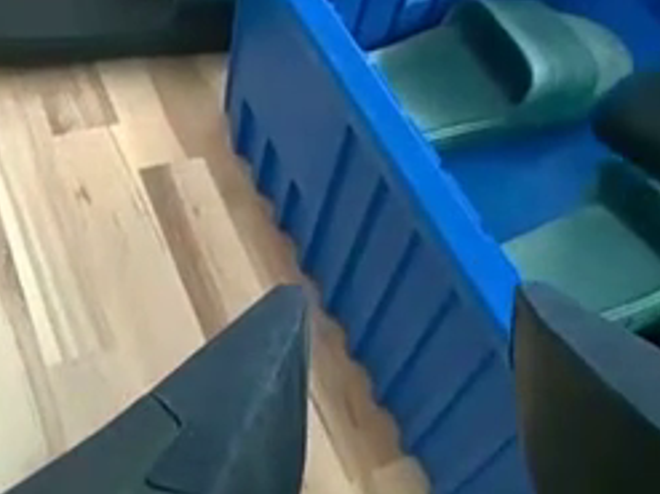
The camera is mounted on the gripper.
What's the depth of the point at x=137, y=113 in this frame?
Looks like 57.9 cm.

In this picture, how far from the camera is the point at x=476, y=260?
Around 33.3 cm.

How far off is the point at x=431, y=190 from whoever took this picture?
34.5 cm, roughly.

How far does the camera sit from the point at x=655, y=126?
I'd say 38.9 cm.

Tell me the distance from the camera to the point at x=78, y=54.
I'd estimate 57.9 cm.

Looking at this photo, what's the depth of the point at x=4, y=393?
The depth is 46.4 cm.

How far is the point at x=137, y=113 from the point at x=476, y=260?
My estimate is 32.2 cm.

